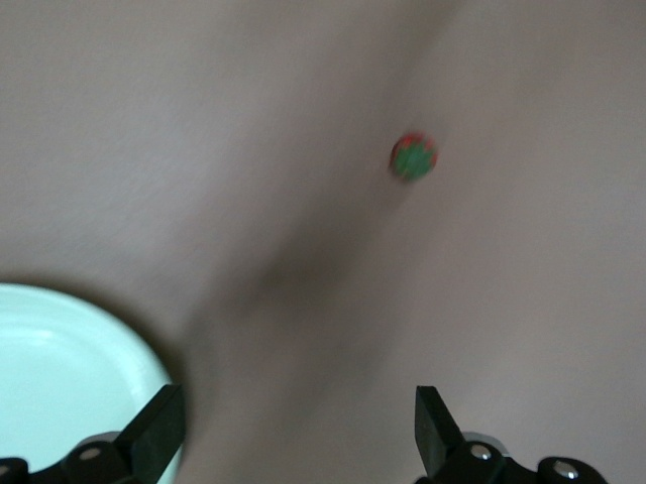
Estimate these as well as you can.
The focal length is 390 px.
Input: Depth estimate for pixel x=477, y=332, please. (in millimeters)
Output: About 328 mm.
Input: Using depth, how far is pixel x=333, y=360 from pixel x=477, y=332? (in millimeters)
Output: About 127 mm.
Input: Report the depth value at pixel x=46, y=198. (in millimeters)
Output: About 235 mm.
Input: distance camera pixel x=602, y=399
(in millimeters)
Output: About 375 mm.
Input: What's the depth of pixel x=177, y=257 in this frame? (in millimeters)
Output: About 258 mm.
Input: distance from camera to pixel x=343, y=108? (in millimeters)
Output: About 279 mm.
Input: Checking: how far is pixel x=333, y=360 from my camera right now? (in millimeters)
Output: About 295 mm.
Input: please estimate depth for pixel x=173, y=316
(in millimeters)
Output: About 261 mm.
